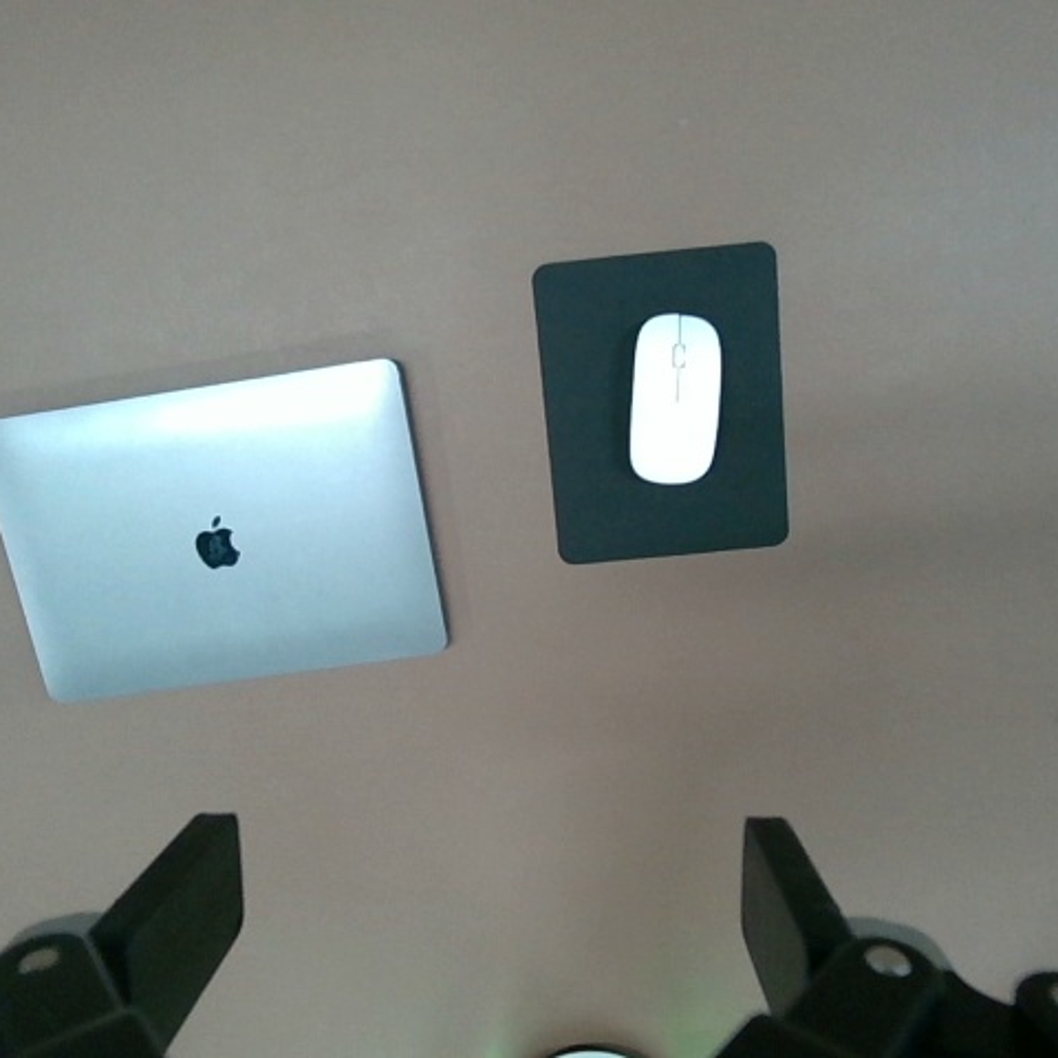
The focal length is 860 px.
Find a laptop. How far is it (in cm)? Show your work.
Location: (212, 534)
Edges: (13, 568), (422, 503)
Size in pixels = √((422 − 13)² + (568 − 503)²) = 414 px
Physical size ≈ 30.6 cm
Depth = focal length × physical size / size in pixels = 860 × 30.6 / 414 = 63.6 cm
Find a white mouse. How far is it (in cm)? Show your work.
Location: (677, 373)
Edges: (675, 314), (675, 483)
Size in pixels = 483 − 314 = 169 px
Physical size ≈ 11.2 cm
Depth = focal length × physical size / size in pixels = 860 × 11.2 / 169 = 57.0 cm
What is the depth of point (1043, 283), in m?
0.574
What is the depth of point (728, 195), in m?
0.565
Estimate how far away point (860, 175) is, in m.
0.561
